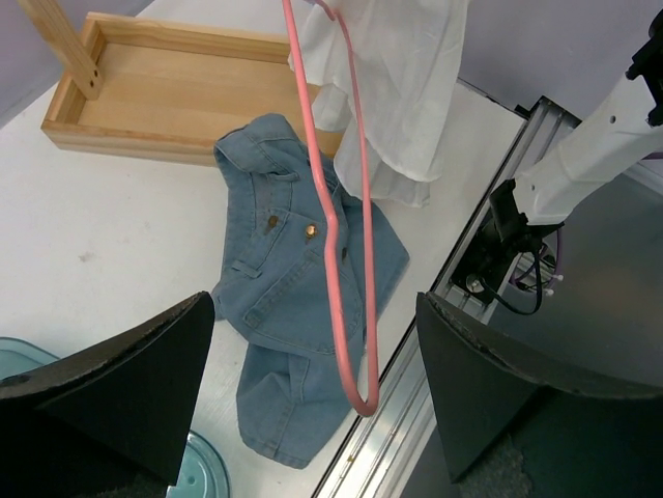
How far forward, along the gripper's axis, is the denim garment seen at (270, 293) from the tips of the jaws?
Something like 0.205m.
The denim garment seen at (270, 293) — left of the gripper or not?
Yes.
